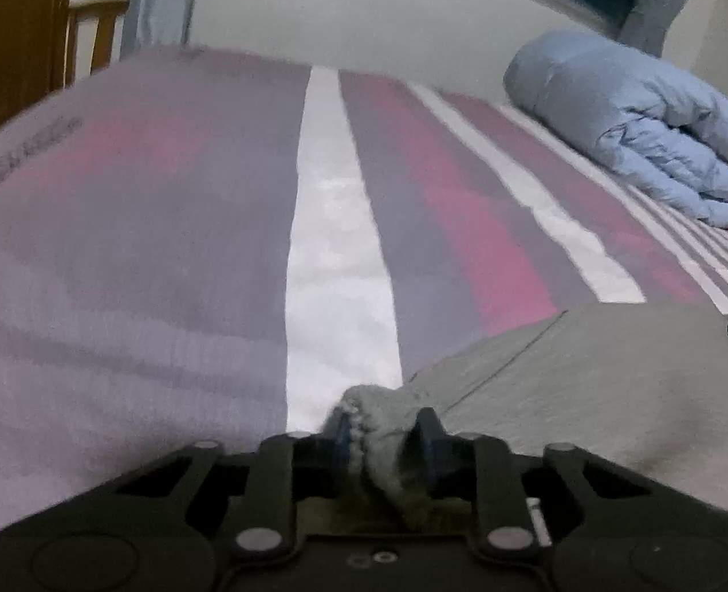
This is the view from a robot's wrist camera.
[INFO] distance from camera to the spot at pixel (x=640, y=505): 6 cm
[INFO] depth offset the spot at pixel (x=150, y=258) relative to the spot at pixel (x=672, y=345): -3 cm
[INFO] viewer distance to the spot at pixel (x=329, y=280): 21 cm
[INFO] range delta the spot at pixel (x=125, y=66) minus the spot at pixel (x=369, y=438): 39 cm
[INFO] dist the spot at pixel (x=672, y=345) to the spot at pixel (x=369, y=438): 22 cm
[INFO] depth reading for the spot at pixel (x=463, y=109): 69 cm
